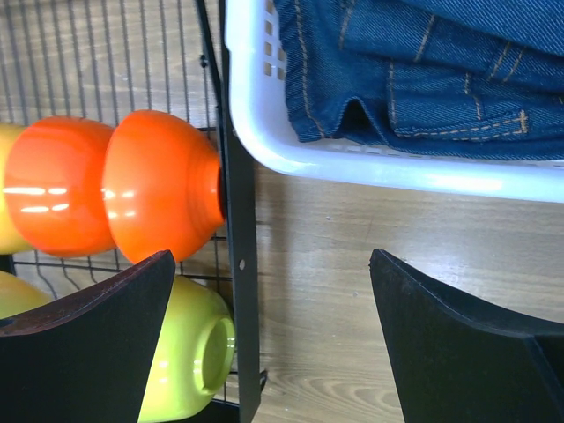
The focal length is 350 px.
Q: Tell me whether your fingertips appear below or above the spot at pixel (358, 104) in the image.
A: Below
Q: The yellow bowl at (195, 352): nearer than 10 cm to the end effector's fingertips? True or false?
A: False
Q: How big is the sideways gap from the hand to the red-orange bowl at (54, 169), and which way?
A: 14 cm left
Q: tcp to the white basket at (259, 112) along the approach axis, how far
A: ~8 cm
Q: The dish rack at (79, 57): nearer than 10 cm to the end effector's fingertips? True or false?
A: False
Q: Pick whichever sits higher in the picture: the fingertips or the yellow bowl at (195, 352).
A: The fingertips
